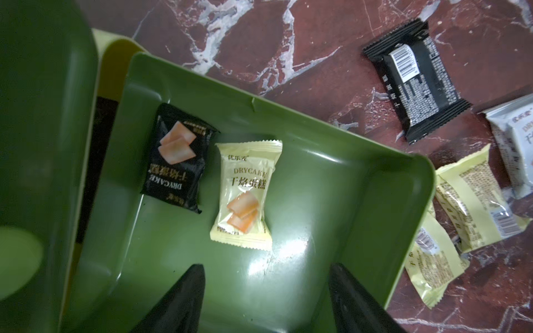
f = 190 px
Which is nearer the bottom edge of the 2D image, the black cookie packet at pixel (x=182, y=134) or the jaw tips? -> The jaw tips.
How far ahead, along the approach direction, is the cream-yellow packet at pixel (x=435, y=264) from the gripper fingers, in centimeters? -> 3.9 centimeters.
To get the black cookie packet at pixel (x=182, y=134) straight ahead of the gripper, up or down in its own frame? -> Up.
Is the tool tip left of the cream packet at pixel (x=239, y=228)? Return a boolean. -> False
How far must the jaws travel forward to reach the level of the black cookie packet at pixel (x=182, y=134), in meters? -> 0.081 meters.
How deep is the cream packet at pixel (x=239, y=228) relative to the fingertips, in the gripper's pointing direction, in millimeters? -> 55 millimeters.
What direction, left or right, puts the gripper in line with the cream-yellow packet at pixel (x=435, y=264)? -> Right.
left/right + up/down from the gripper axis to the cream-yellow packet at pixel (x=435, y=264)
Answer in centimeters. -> 13.8 centimeters right, 4.7 centimeters down.
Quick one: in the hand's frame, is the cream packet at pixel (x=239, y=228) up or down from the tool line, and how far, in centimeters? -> 2.6 centimeters down.
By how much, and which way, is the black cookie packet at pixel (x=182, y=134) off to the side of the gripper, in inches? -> 2.6 inches left.
